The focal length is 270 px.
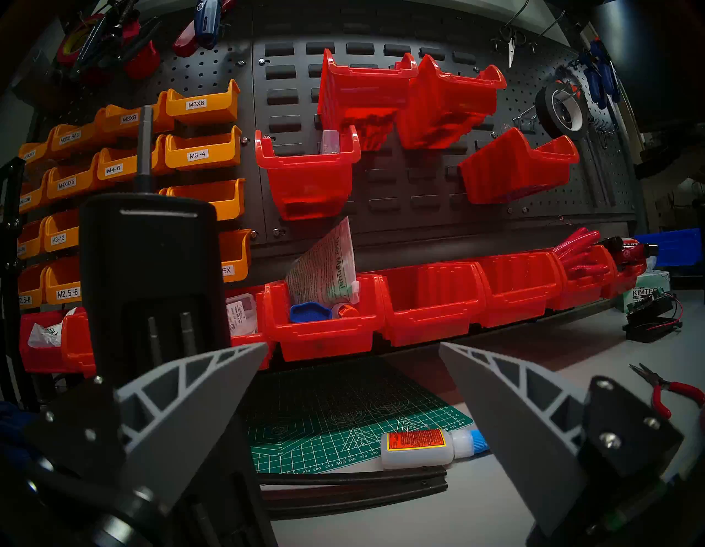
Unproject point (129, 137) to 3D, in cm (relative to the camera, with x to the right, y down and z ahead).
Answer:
(-32.3, -19.8, 32.4)

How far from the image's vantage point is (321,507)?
15.9 centimetres

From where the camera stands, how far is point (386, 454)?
19.2 centimetres

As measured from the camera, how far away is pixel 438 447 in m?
0.188

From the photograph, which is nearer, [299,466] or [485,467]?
[485,467]

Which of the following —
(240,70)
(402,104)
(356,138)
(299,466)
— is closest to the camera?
(299,466)

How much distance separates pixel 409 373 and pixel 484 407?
327 millimetres

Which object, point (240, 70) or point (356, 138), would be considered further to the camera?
point (240, 70)

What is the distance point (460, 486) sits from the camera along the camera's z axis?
0.545ft

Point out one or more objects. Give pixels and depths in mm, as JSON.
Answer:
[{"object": "black tape roll", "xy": [543, 110], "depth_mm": 385}, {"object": "green cutting mat", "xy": [342, 421], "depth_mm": 280}]

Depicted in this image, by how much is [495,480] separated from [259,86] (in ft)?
1.897

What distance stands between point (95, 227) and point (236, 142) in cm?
31.0

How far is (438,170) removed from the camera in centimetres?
45.4

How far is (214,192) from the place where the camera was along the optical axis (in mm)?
367

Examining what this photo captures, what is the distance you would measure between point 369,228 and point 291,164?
20.0cm

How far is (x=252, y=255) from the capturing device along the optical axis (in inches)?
16.00

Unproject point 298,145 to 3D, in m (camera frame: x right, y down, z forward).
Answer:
(-0.085, -0.206, 0.413)

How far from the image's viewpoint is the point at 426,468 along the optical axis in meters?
0.183
